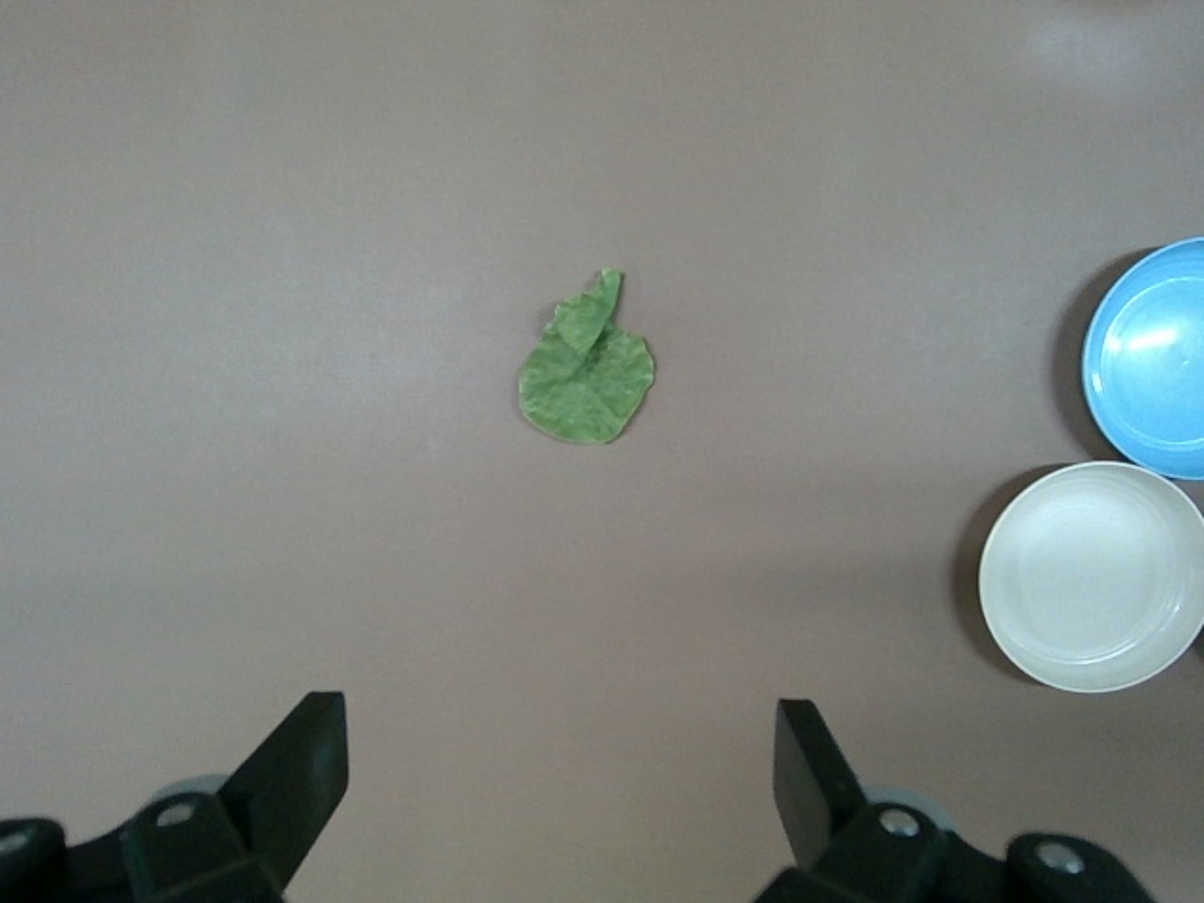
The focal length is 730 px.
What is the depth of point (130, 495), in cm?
63.2
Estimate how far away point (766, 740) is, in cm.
64.4
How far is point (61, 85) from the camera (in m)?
0.607
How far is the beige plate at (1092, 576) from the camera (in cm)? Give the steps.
Real size ≈ 19.6 cm
Opposite edges: (1091, 463), (1091, 693)
Size in pixels = 693 - 463 = 230 px
Depth = focal length · real size / size in pixels = 730 · 19.6 / 230 = 62.2 cm
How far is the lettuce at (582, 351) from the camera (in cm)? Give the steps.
Real size ≈ 10.3 cm
Opposite edges: (542, 329), (649, 389)
Size in pixels = √((649 - 542)² + (389 - 329)²) = 123 px
Depth = focal length · real size / size in pixels = 730 · 10.3 / 123 = 61.1 cm
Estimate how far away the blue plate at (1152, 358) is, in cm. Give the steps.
Real size ≈ 17.0 cm
Opposite edges: (1142, 258), (1142, 465)
Size in pixels = 465 - 258 = 207 px
Depth = focal length · real size / size in pixels = 730 · 17.0 / 207 = 60.0 cm
